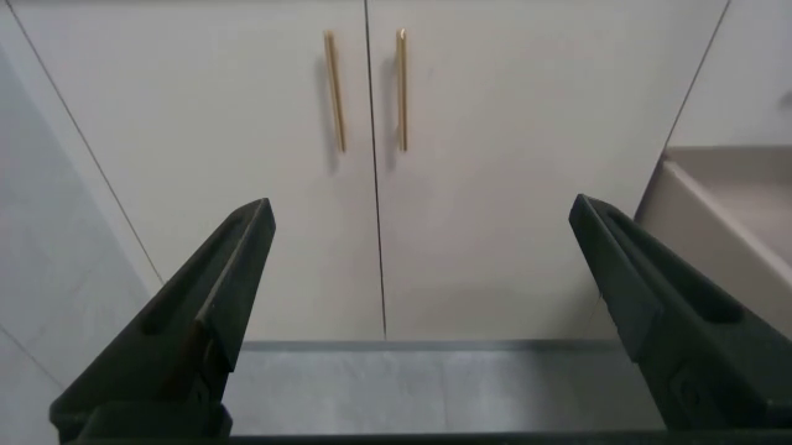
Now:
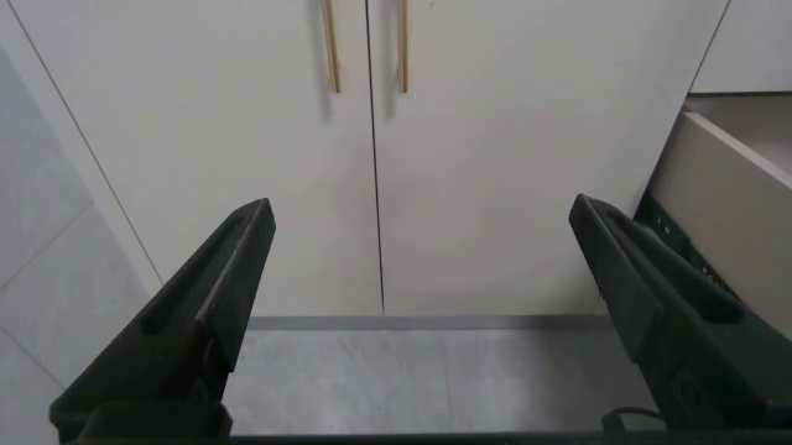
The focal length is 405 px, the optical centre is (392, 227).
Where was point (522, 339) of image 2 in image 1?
[518, 360]
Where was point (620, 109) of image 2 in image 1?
[605, 159]
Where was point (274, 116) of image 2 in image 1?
[283, 167]
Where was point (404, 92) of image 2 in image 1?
[404, 150]
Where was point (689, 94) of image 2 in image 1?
[668, 144]
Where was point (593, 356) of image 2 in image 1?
[584, 377]
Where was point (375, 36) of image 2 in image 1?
[377, 98]
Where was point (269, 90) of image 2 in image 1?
[279, 145]
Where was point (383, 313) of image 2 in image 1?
[384, 337]
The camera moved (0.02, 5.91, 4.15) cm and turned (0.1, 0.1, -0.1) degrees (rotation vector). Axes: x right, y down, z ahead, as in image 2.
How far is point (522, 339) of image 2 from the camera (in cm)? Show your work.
Match in image 1: (518, 360)
Lens distortion: small
Without the rotation = (518, 360) rotated by (-0.1, -0.1, 0.1) degrees = (517, 361)
Parallax in y = 361 − 339 = 22 px
Pixels from centre = 361 − 227 = 134 px
Depth = (focal length × move down − pixels from centre × move ahead) ÷ parallax = (405 × 5.91 − 134 × 4.15) ÷ 22 = (2393.55 − 556.1) ÷ 22 = 1837.45 ÷ 22 = 83.5 cm
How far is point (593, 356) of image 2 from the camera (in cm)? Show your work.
Match in image 1: (584, 377)
Lens distortion: small
Without the rotation = (584, 377) rotated by (-0.1, -0.1, 0.1) degrees = (583, 378)
Parallax in y = 378 − 356 = 22 px
Pixels from centre = 378 − 227 = 151 px
Depth = (focal length × move down − pixels from centre × move ahead) ÷ parallax = (405 × 5.91 − 151 × 4.15) ÷ 22 = (2393.55 − 626.65) ÷ 22 = 1766.9 ÷ 22 = 80.3 cm
